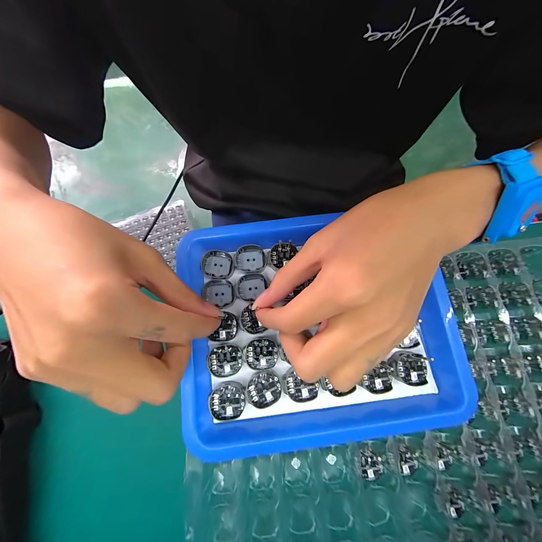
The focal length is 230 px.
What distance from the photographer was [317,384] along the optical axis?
0.613ft

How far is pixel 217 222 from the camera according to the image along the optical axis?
0.35m

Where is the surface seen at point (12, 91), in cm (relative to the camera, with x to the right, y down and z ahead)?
(-21.0, -14.6, 18.8)

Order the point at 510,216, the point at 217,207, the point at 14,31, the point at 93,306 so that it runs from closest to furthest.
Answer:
the point at 93,306
the point at 510,216
the point at 14,31
the point at 217,207

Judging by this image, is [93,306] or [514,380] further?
[514,380]

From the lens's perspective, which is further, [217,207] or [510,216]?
[217,207]

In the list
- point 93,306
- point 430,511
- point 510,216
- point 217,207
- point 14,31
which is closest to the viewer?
point 93,306

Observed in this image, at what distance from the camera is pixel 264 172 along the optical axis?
0.30 meters

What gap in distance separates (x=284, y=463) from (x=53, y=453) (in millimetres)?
207

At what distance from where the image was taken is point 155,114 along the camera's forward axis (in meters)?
1.18

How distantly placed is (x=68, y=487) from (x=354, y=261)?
1.017 feet

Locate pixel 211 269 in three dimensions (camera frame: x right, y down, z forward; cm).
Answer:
(-5.4, -0.1, 21.0)

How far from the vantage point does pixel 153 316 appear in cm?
11.9

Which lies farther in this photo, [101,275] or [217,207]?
[217,207]

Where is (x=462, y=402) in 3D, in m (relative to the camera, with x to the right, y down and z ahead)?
(0.142, 0.097, 0.172)

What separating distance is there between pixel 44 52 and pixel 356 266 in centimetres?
27.5

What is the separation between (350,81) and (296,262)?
223 mm

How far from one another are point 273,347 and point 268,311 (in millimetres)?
49

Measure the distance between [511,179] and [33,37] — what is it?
1.106ft

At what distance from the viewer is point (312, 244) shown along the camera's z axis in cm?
15.7

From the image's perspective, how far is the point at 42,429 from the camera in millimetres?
208

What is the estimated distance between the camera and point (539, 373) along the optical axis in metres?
0.21

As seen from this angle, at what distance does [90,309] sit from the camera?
98mm
